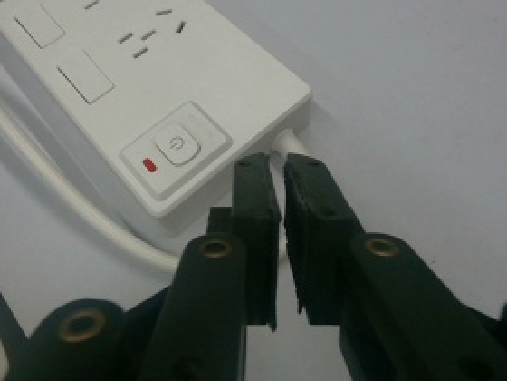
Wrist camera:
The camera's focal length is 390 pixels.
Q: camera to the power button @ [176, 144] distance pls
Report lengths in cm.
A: 15.6 centimeters
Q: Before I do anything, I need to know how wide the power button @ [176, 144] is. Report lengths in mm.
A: 13 millimeters
